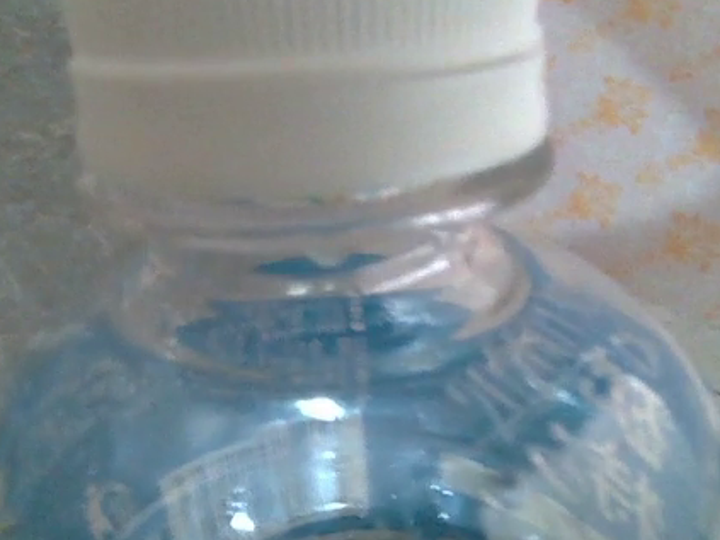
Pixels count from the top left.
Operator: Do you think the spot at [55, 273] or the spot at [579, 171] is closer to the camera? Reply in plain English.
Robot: Pretty sure it's the spot at [55, 273].
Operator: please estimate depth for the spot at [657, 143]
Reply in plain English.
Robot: 25.2 inches, roughly.
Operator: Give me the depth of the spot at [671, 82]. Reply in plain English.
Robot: About 24.6 inches.
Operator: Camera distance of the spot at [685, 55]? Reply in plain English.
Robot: The spot at [685, 55] sits about 24.2 inches away.
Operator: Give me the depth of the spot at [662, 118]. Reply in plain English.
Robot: 25.0 inches.
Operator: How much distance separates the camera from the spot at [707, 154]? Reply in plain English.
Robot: I'd say 24.4 inches.
